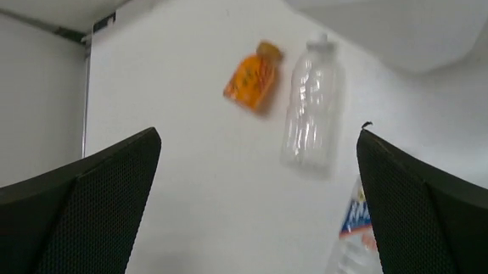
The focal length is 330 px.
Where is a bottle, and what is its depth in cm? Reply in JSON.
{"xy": [308, 149], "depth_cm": 52.3}
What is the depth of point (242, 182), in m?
0.585
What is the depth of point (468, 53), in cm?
42.9
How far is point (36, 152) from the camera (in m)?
0.863
